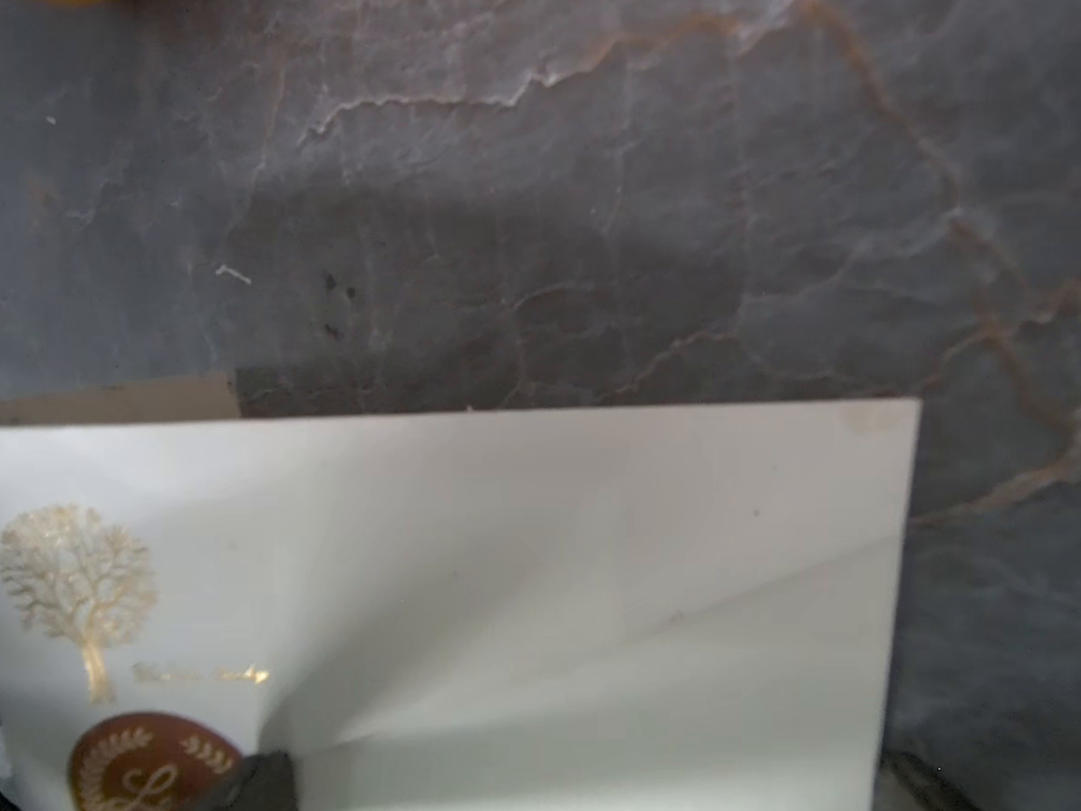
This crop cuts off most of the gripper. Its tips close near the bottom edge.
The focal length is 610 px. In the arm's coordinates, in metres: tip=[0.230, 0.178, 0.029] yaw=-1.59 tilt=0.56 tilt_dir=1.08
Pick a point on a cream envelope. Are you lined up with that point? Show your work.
Cream envelope: pixel (545, 624)
Spot straight below the gripper: (591, 778)
Error right in the picture: about -0.007 m
Error up in the picture: about 0.023 m
Picture right, in the arm's axes = (cos(yaw), sin(yaw)) = (cos(-1.59), sin(-1.59)) = (-0.019, -1.000)
Picture up, in the arm's axes = (-sin(yaw), cos(yaw)) = (1.000, -0.019)
Move = error right * picture right + error up * picture up = -0.007 * (-0.019, -1.000) + 0.023 * (1.000, -0.019) = (0.023, 0.007) m
New position = tip + move = (0.230, 0.178) + (0.023, 0.007) = (0.253, 0.185) m
Length of the move = sqrt(0.023^2 + 0.007^2) = 0.024 m
Lined up (within 0.02 m)? 0.024 >= 0.02, so no
